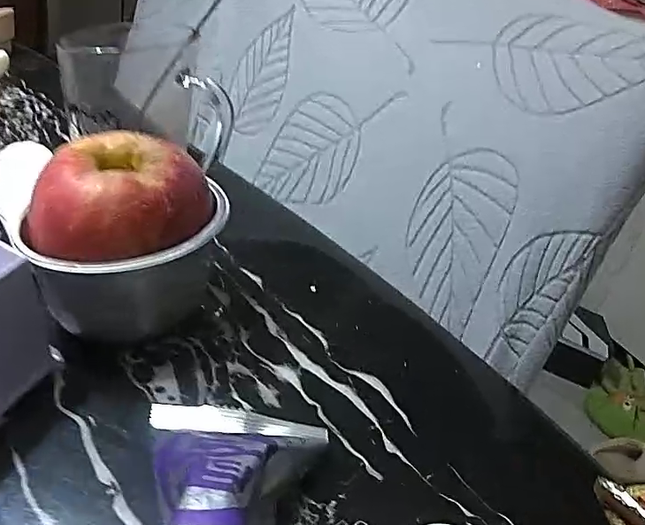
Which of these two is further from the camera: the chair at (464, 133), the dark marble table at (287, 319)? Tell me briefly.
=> The chair is farther.
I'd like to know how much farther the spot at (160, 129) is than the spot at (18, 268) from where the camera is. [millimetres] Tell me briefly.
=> That's about 123 mm.
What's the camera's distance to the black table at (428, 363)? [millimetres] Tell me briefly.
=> It's roughly 259 mm from the lens.
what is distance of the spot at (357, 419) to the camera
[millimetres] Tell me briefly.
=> 223 mm, roughly.
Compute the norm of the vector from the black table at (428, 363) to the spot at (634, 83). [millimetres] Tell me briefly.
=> It's about 234 mm.
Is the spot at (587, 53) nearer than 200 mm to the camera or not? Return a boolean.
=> False
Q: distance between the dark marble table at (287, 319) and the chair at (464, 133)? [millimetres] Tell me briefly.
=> About 215 mm.
